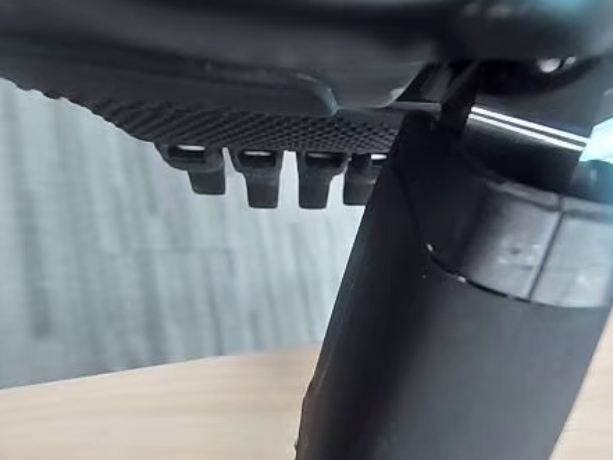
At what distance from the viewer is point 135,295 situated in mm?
782

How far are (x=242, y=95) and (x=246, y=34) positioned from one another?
1.1 cm

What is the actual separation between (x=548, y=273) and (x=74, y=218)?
821 mm

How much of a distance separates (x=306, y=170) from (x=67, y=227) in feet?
2.353

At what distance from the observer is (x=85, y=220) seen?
755 millimetres

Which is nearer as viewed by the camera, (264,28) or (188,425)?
(264,28)

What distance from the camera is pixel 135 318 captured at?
2.524 feet

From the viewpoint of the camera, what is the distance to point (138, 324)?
2.531 ft

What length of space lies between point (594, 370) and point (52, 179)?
0.809m

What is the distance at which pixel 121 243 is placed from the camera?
2.595ft

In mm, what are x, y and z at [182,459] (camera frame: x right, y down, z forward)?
(-76, 140, 247)

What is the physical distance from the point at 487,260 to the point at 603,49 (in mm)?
28

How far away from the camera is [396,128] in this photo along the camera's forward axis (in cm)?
8.0

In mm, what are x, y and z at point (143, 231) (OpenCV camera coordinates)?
(-318, 4, 831)

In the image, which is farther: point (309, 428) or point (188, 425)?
point (188, 425)

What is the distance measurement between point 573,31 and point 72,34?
52mm

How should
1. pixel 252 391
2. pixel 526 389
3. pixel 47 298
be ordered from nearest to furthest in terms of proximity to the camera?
pixel 526 389 → pixel 252 391 → pixel 47 298

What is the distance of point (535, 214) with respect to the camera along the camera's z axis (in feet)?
0.129

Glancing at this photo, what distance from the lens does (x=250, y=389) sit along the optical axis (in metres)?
0.227

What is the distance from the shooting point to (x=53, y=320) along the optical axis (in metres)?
0.669

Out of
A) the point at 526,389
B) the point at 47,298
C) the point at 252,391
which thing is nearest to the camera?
the point at 526,389

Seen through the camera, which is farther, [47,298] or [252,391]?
[47,298]

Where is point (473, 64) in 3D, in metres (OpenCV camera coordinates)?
(0.020, -0.020, 0.051)
